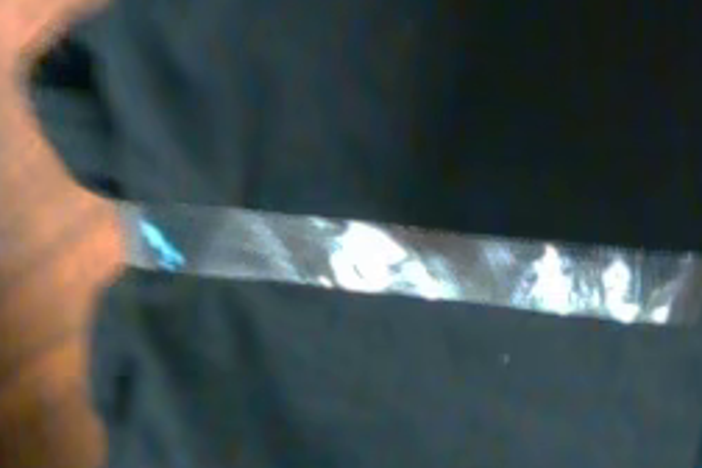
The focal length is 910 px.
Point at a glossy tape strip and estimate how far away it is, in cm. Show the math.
Pixel: (227, 243)
Edge pixels: (419, 298), (425, 228)
Size in pixels = √((425 − 419)² + (298 − 228)²) = 70 px
Physical size ≈ 1.2 cm
Depth = focal length × physical size / size in pixels = 910 × 1.2 / 70 = 15.6 cm
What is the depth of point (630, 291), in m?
0.15
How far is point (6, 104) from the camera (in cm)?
32.1
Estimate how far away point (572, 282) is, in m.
0.15
